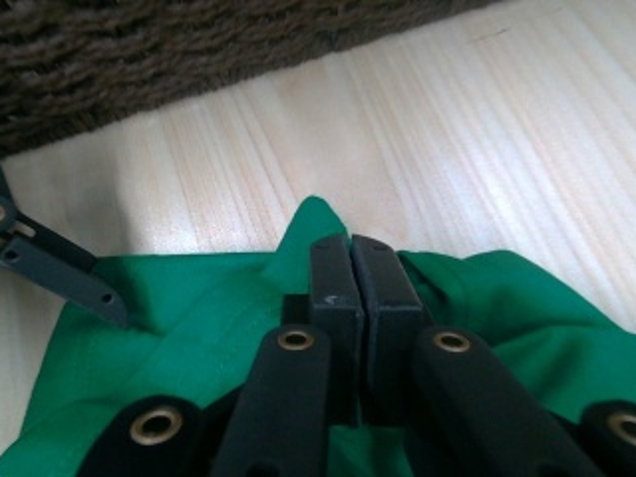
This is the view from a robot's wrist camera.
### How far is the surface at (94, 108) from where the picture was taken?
The surface at (94, 108) is at a depth of 157 mm.

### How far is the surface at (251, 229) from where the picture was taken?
The surface at (251, 229) is at a depth of 156 mm.

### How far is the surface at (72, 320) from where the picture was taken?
The surface at (72, 320) is at a depth of 142 mm.

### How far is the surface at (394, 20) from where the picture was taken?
The surface at (394, 20) is at a depth of 172 mm.

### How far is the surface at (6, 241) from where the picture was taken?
The surface at (6, 241) is at a depth of 112 mm.

